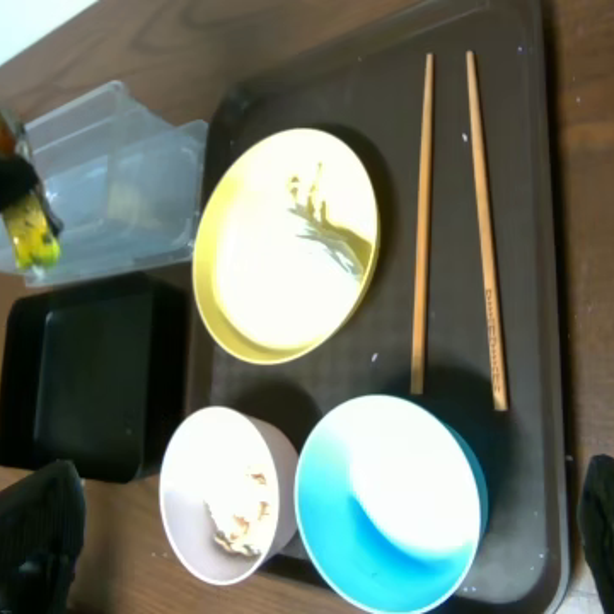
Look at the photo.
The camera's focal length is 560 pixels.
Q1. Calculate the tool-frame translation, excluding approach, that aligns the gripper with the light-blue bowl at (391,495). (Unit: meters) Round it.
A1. right by 0.04 and down by 0.19

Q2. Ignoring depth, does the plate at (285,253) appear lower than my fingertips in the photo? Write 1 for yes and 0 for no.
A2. 0

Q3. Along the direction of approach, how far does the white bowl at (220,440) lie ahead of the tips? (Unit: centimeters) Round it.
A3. 27

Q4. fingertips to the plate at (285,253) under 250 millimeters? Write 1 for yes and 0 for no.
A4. 0

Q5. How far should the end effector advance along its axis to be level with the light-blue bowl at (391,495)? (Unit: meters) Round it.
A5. 0.20

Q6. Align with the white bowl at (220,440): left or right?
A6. left

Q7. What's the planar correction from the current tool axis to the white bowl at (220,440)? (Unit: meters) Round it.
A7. left by 0.08 and down by 0.20

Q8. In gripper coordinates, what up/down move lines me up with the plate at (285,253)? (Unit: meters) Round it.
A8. down by 0.08

